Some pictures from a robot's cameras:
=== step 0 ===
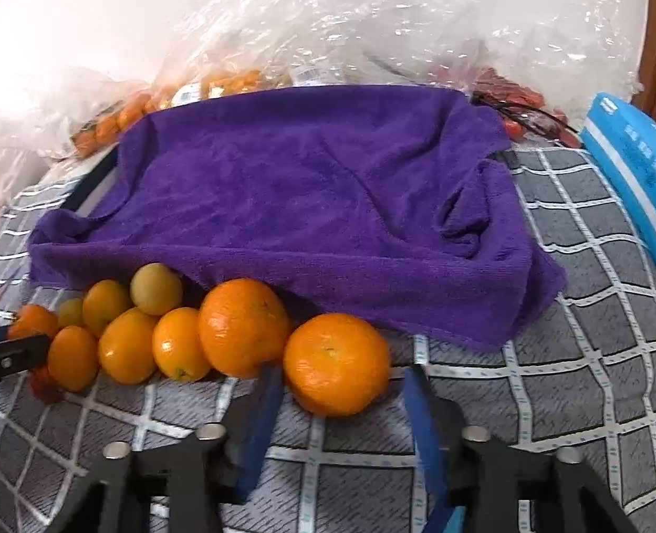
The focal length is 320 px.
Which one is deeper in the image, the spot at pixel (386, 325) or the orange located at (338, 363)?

spot at pixel (386, 325)

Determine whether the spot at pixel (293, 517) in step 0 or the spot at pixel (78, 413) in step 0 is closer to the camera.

spot at pixel (293, 517) in step 0

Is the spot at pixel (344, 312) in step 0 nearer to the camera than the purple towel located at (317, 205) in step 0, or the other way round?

spot at pixel (344, 312) in step 0

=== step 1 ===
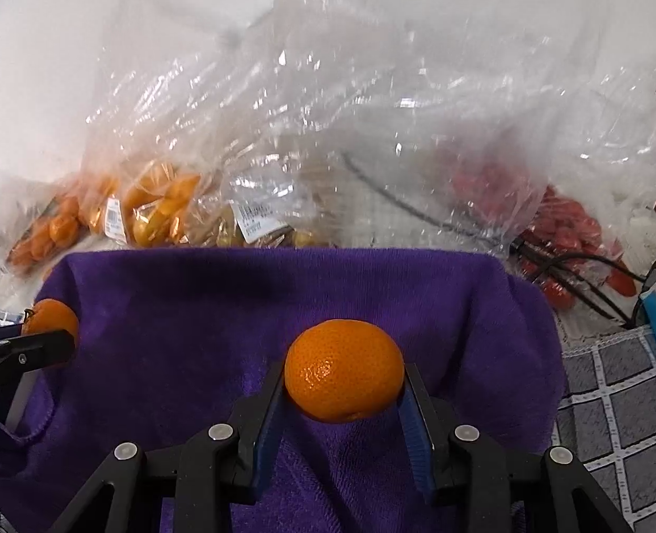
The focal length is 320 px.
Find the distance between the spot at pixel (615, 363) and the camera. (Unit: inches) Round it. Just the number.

5

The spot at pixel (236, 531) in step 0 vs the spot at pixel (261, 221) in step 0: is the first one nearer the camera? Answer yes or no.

yes

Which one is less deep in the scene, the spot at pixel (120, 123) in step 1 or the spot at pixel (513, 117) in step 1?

spot at pixel (513, 117) in step 1

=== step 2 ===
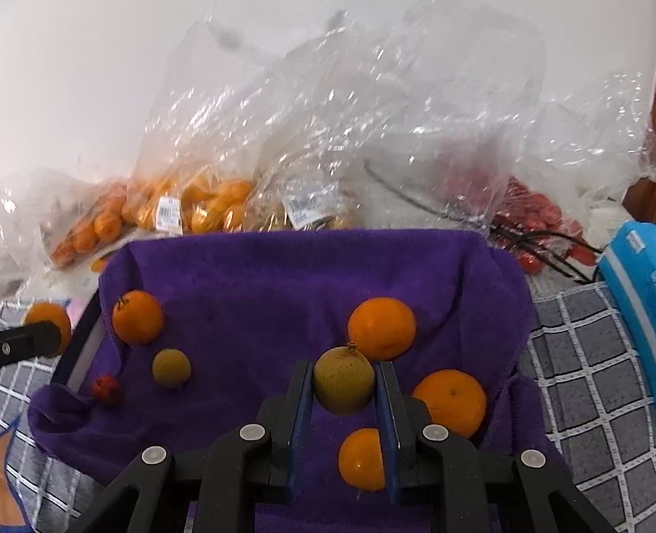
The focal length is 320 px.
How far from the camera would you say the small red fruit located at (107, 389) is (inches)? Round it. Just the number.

7

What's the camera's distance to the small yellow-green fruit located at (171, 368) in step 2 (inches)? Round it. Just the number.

7

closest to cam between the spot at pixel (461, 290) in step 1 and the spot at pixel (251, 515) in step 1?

spot at pixel (251, 515) in step 1

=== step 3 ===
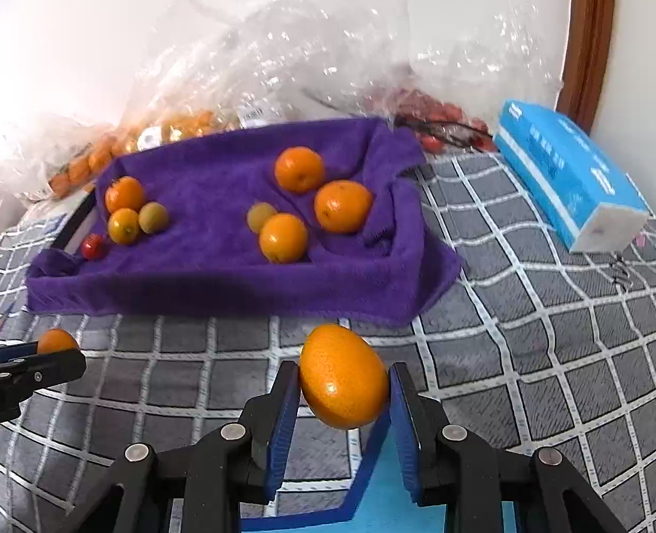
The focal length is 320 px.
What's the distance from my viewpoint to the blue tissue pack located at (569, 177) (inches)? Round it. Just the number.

7

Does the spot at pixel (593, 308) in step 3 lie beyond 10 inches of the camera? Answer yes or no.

no

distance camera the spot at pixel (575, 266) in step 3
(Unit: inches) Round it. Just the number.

8

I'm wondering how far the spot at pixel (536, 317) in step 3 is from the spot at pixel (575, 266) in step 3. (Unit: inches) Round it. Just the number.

3

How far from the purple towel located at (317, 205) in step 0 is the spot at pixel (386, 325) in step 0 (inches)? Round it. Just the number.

4

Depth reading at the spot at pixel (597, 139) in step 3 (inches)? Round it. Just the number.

14

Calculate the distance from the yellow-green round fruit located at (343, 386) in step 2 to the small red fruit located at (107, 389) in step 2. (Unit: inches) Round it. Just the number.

7

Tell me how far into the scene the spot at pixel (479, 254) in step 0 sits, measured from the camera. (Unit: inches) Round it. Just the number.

6

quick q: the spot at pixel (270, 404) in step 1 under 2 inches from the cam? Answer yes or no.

no

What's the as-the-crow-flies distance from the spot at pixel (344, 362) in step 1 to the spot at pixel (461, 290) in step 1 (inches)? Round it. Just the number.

3

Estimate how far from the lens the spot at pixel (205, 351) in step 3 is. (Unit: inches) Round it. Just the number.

7

